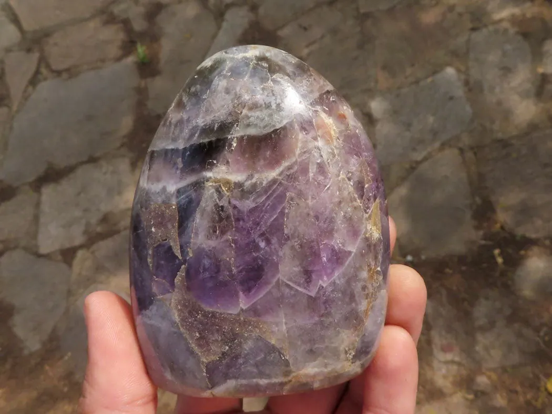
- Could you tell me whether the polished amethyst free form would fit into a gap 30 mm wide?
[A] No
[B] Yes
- A
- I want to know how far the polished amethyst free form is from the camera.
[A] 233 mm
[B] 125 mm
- A
